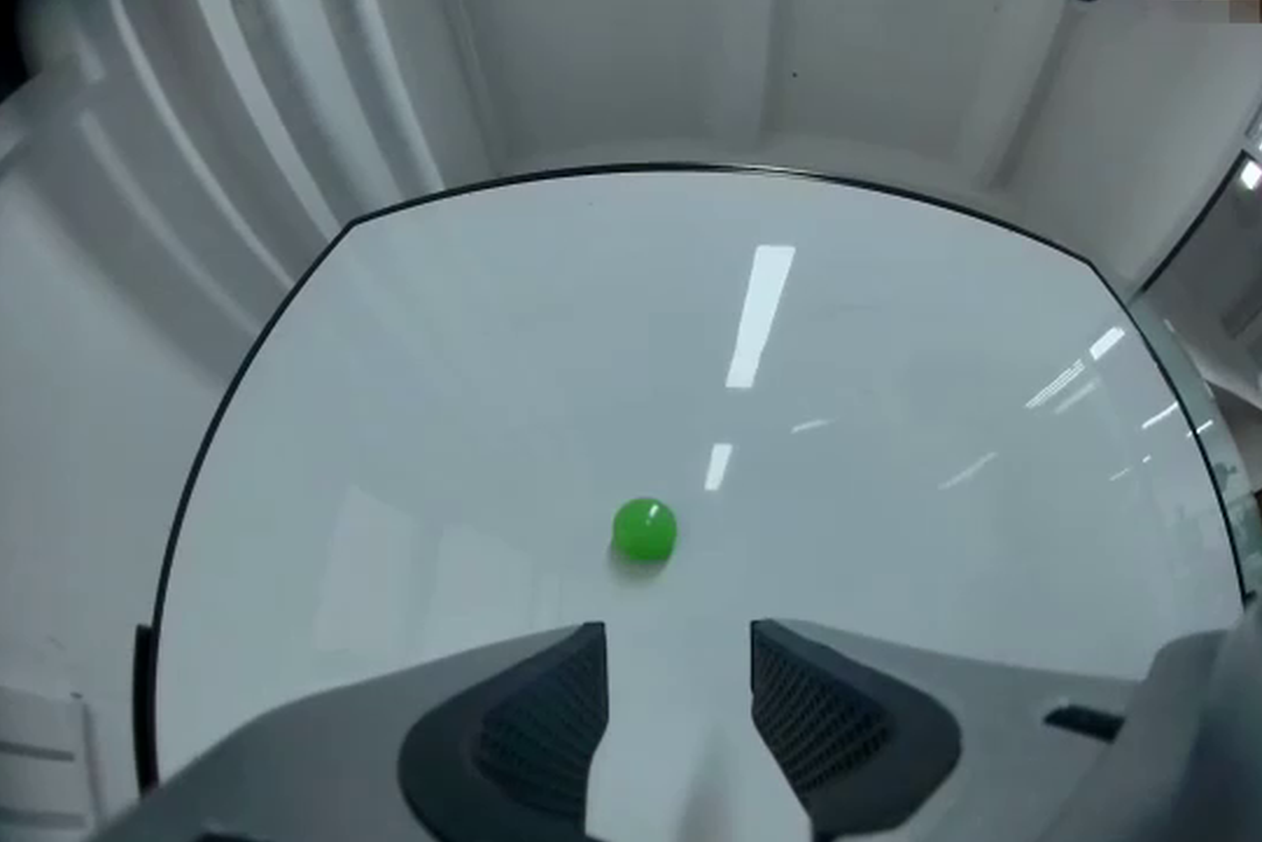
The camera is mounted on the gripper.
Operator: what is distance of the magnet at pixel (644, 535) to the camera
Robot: 16.4 centimeters, roughly.
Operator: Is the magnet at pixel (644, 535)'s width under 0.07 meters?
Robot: Yes
